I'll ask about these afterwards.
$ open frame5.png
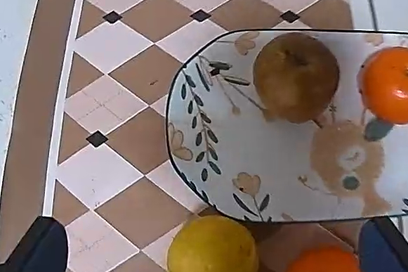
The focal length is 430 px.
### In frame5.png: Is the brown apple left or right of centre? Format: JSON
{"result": "right"}

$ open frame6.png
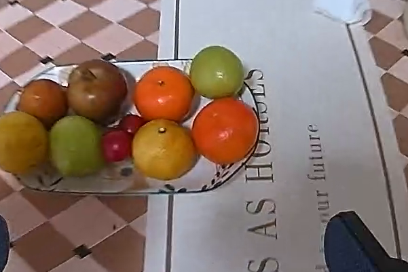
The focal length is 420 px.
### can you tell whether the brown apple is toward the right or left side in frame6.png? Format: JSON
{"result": "left"}

